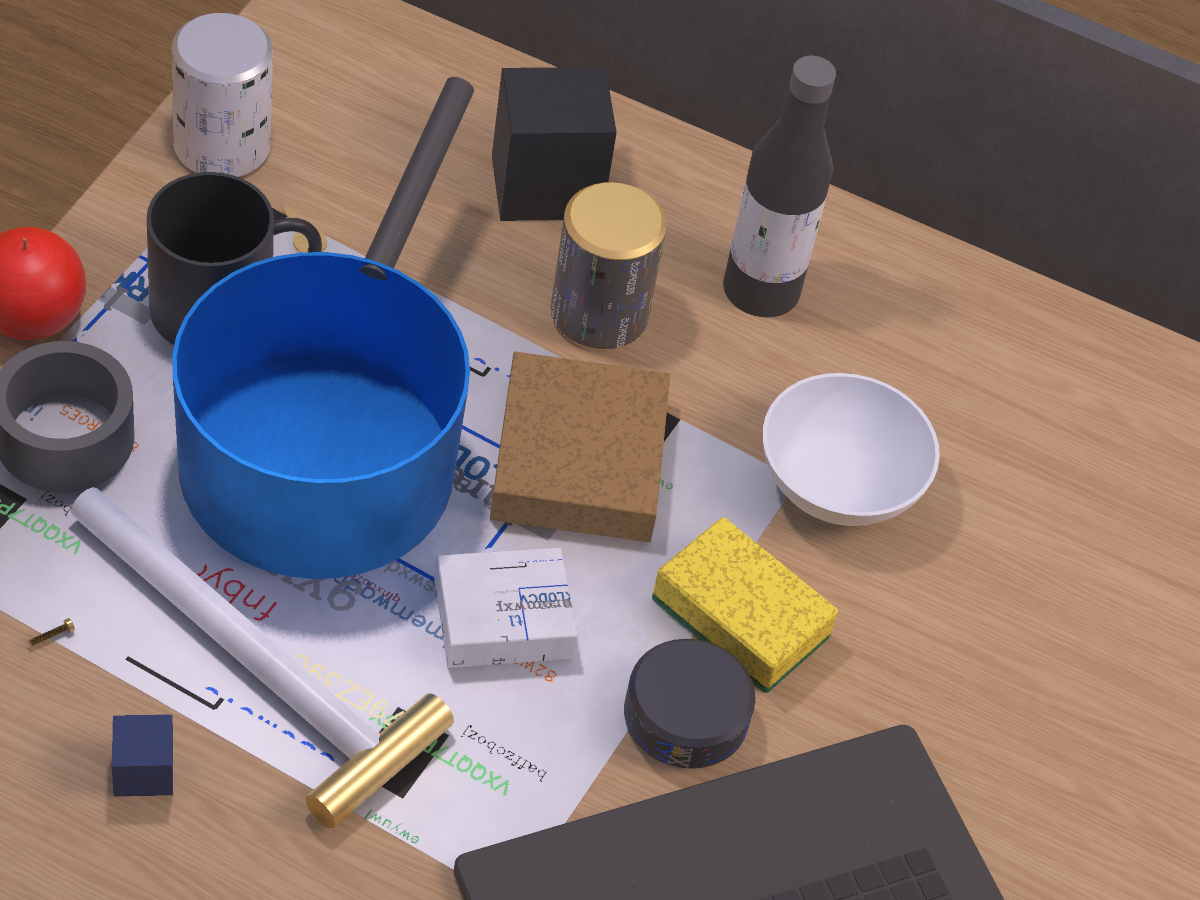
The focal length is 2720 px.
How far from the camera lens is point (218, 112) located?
2.016 m

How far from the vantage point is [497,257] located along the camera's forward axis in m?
2.061

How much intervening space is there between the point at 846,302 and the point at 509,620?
41.7 centimetres

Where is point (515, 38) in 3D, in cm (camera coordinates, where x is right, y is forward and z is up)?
(-7.3, 235.8, 35.7)

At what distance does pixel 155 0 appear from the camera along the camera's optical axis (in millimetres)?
3289

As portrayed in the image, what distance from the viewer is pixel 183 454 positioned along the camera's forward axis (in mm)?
1846

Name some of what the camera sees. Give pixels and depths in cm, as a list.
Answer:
- pot [325, 396]: 195.6 cm

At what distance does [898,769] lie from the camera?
1810 mm

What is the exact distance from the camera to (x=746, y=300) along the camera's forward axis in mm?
2045

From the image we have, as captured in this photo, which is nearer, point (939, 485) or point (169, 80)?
point (939, 485)

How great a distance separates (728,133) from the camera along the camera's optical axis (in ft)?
7.623

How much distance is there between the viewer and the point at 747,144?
2.323 meters

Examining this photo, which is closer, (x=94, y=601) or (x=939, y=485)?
(x=94, y=601)

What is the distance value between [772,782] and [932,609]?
197mm

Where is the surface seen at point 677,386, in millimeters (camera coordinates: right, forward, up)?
(57, 2005, 47)

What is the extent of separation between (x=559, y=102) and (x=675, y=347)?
20.3 cm

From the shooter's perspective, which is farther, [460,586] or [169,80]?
[169,80]

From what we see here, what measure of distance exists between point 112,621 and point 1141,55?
88.4 cm
